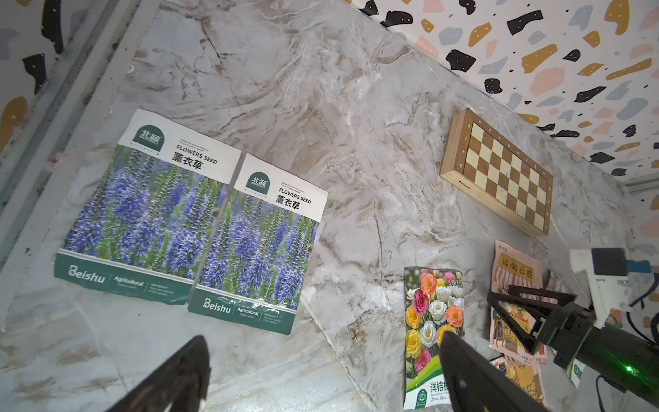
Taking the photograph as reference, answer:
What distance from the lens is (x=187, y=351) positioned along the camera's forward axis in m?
0.082

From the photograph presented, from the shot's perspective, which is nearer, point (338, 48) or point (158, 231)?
point (158, 231)

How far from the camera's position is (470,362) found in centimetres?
7.6

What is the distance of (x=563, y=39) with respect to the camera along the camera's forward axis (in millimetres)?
386

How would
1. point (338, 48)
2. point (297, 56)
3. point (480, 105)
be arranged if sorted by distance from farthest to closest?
point (480, 105) > point (338, 48) > point (297, 56)

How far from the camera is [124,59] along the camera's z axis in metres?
0.254

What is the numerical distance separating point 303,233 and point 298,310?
0.084 meters

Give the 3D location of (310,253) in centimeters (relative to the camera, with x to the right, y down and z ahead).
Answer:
(-1.9, 4.6, 28.8)

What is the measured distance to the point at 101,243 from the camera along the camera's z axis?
0.217 m

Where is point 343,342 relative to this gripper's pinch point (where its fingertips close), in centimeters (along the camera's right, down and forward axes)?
(2.2, 9.7, 19.0)

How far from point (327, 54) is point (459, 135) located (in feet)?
0.803

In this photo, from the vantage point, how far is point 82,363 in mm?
202

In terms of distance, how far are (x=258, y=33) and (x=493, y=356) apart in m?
0.573

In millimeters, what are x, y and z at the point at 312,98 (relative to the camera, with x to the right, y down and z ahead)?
(-20, -154, 328)

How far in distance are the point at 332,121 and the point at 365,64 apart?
0.123 m

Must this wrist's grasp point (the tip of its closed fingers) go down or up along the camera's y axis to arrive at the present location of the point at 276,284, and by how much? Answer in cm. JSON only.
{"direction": "down", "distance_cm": 2.5}

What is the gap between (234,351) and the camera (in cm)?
24.4

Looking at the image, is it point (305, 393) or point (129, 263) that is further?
point (305, 393)

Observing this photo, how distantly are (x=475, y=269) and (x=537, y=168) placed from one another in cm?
23.8

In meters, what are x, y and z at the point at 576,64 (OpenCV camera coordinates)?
(0.449, -0.253, 0.415)

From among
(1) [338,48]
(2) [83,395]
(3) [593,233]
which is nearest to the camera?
(2) [83,395]

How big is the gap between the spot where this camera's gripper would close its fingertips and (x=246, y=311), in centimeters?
18.7

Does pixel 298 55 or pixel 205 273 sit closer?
pixel 205 273

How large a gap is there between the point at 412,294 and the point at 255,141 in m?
0.285

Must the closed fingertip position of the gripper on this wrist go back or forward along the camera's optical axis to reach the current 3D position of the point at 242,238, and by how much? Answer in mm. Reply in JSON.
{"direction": "forward", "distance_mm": 168}

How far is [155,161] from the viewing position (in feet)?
0.802

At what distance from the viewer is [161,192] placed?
0.794ft
